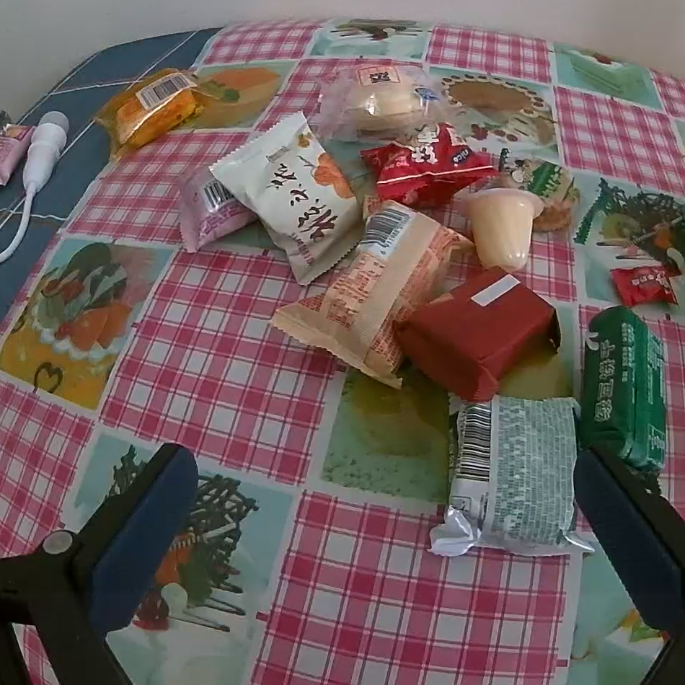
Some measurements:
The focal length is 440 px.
Seen from the reverse side of a transparent slide of this photo, which side of the pale green packet located at <512, 480> is the orange-beige packet located at <395, 272> on: right or left?
Answer:
right
After rotating the picture half a turn, is the pale green packet located at <512, 480> on the right or left of the orange-beige packet located at <395, 272>?
Answer:
left
